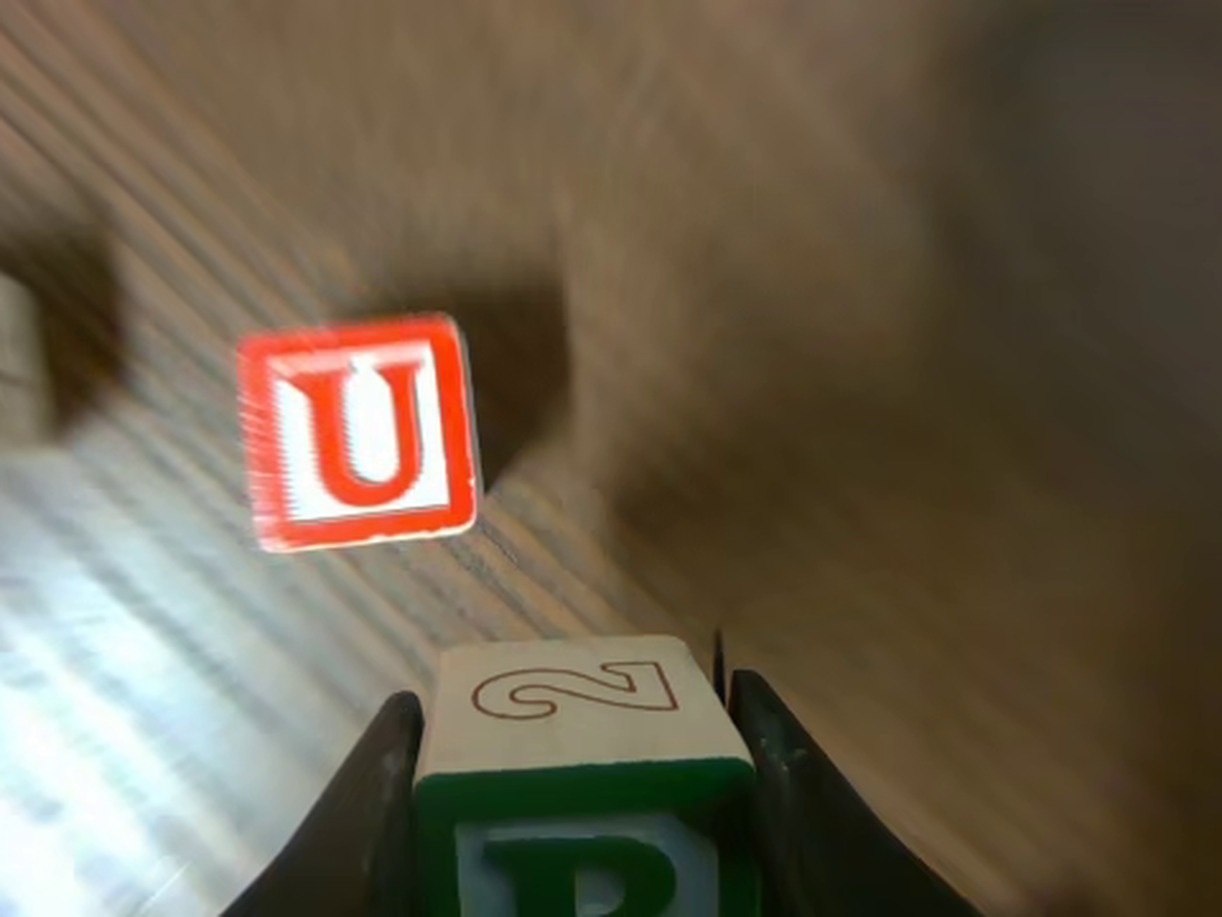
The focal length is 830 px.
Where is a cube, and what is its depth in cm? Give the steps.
Position in the image: (581, 773)
Endpoints: (418, 776), (752, 776)
Span in the image = 752 − 418 = 334 px
Actual span ≈ 2.9 cm
Depth = focal length × actual span ÷ span in the image = 830 × 2.9 ÷ 334 = 7.2 cm
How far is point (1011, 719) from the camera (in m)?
0.155
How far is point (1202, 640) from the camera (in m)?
0.157
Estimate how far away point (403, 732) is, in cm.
8.0
